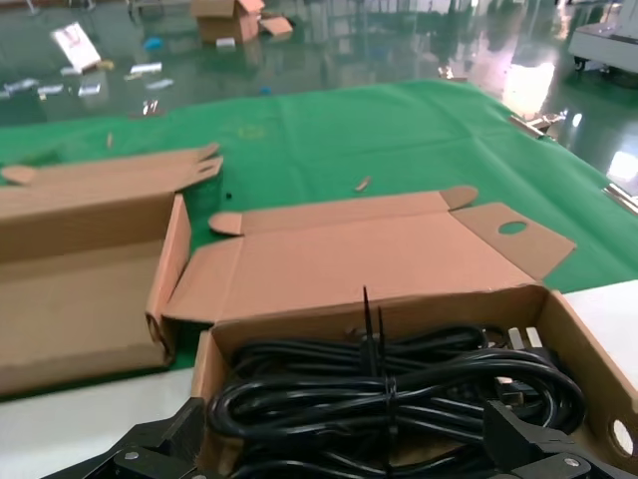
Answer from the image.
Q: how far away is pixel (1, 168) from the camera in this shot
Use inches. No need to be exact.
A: 24 inches
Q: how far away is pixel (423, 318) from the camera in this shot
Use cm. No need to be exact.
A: 28 centimetres
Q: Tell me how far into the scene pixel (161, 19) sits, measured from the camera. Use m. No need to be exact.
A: 5.01 metres
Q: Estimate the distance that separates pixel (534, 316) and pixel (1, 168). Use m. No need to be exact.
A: 0.74 metres
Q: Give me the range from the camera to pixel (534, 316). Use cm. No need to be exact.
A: 29 centimetres
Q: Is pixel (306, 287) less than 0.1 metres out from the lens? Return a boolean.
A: false
